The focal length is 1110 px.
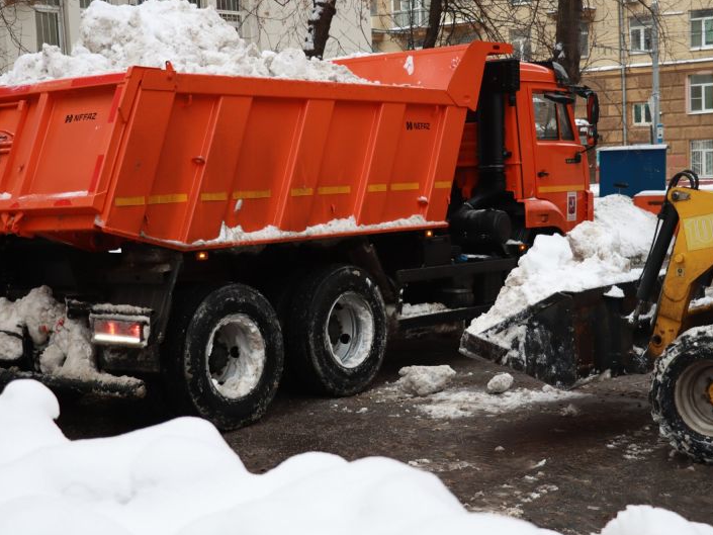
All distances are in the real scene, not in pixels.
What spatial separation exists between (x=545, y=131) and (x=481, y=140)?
2.59 feet

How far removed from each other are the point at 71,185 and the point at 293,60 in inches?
86.8

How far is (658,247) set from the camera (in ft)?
23.3

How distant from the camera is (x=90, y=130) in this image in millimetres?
7229

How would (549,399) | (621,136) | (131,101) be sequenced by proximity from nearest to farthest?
(131,101), (549,399), (621,136)

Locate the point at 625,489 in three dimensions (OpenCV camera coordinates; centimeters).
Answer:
(147, 122, 603)

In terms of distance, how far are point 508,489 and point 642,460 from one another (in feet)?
3.43

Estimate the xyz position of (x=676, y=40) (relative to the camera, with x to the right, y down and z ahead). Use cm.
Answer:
(1275, -904, 4409)

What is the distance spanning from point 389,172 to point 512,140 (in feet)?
6.50

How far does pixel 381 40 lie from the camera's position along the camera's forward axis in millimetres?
42665

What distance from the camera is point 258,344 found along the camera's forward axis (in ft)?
26.7

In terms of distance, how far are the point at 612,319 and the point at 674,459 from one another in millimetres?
1093

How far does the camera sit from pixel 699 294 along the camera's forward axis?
7.10 meters

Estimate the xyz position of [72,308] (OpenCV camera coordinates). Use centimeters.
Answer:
(-198, 29, 774)

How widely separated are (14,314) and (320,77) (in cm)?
297

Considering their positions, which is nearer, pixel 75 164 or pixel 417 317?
pixel 75 164

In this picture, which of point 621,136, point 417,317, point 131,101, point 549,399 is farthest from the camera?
point 621,136

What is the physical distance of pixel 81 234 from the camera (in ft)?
23.8

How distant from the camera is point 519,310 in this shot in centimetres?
718

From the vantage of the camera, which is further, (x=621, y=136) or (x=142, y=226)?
(x=621, y=136)

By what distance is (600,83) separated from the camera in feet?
148

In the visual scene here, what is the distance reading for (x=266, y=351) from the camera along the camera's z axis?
818cm
